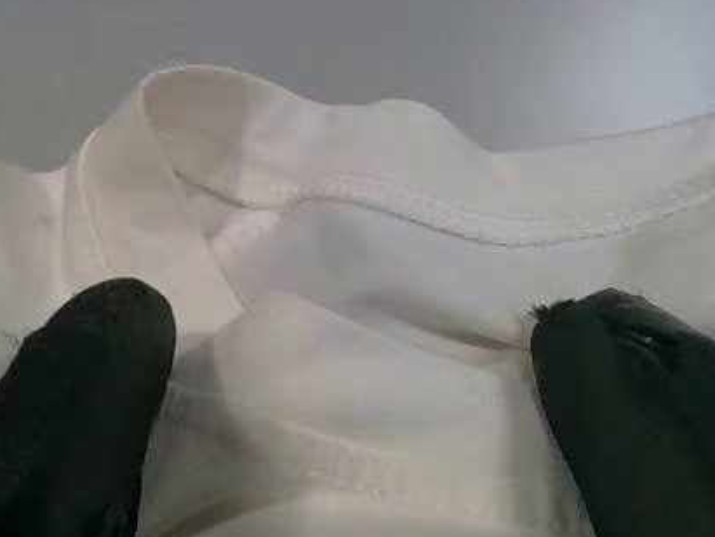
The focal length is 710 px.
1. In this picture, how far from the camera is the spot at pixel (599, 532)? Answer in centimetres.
8.0 centimetres
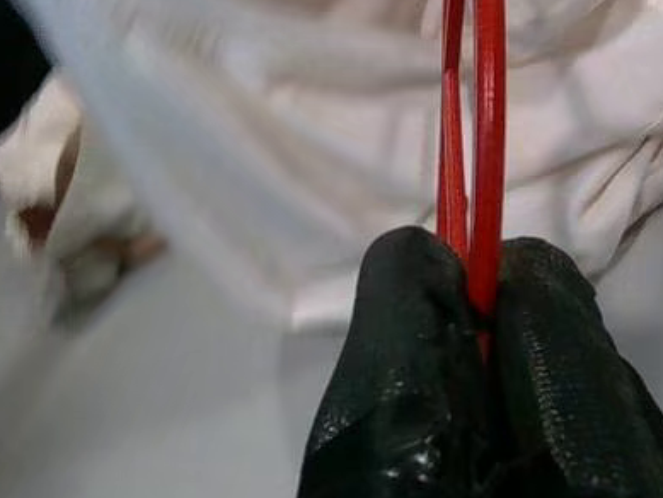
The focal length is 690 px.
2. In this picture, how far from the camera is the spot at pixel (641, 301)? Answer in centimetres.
19.2 centimetres
